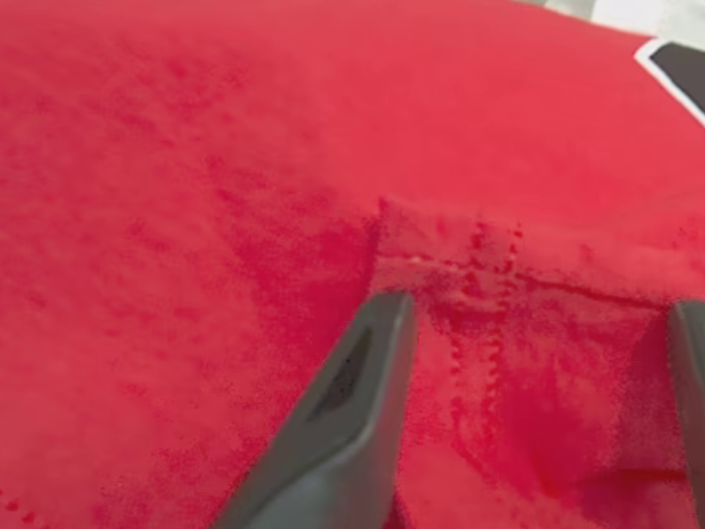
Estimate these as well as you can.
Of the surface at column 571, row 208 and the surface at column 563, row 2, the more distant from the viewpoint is the surface at column 563, row 2.
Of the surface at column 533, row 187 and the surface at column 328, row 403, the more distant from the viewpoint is the surface at column 533, row 187.
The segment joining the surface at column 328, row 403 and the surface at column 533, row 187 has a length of 4.9 cm.
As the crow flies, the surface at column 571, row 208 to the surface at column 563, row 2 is 7.4 cm.
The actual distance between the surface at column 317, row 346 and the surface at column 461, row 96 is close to 4.4 cm.
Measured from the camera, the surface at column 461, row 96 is 11.8 cm away.
